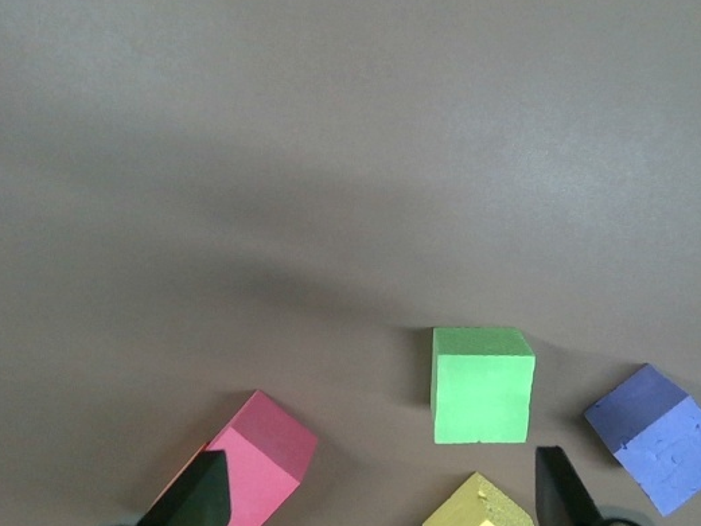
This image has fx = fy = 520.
To grasp the green block at (482, 363), what opening width is needed in centimeters? Roughly is fine. Spell it out. -> Six centimetres
